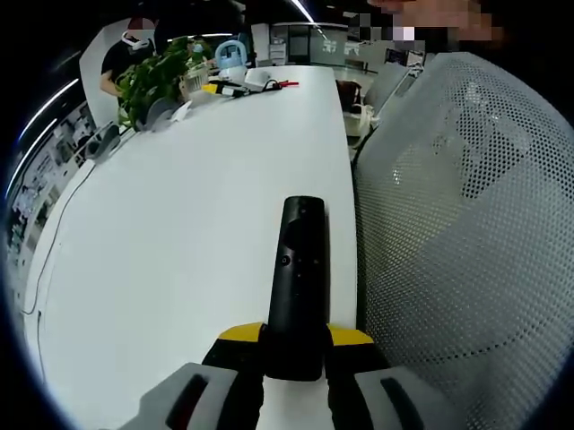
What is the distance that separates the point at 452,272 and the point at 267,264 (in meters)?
0.13

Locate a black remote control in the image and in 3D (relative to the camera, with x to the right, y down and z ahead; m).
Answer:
(297, 282), at (0.001, 0.035, 0.115)

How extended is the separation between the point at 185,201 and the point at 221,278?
0.368 feet

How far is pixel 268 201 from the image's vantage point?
188mm

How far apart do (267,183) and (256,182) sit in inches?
0.50

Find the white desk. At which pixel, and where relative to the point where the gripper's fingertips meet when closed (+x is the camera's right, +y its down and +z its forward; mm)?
(179,233), offset (-116, -44, 43)

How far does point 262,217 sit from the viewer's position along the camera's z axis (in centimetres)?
17.6

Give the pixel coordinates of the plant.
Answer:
[152,79]

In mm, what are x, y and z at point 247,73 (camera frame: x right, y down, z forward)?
(-139, -451, 404)

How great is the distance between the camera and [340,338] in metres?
0.08

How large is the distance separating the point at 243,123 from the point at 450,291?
0.38 metres

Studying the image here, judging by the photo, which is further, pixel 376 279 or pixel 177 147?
pixel 177 147

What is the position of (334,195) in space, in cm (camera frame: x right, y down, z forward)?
(3.9, -3.2, 18.9)

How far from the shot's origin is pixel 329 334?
0.09 meters

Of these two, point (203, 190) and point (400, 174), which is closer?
point (400, 174)

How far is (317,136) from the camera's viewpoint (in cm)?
26.4

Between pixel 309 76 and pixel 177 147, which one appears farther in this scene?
pixel 309 76

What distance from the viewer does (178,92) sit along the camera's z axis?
0.39 meters

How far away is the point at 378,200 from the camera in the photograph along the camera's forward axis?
6.46 inches

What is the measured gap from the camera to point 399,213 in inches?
5.40
